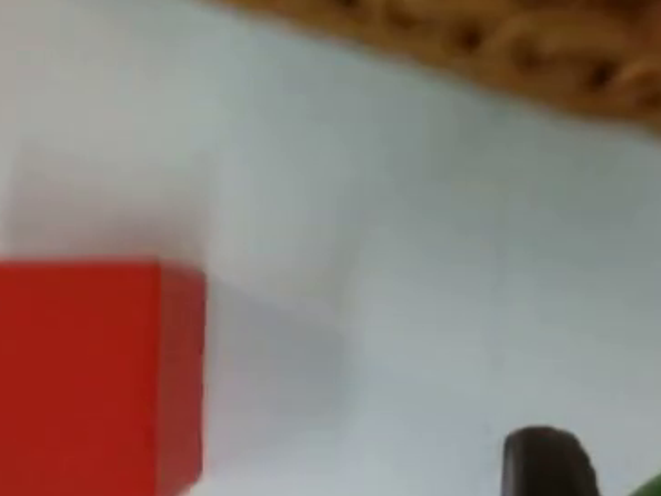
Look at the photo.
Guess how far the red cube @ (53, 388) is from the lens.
205 millimetres

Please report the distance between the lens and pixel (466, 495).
251 millimetres

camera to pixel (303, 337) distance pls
254 millimetres

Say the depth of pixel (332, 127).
256 millimetres

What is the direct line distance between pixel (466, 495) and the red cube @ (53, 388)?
98 millimetres

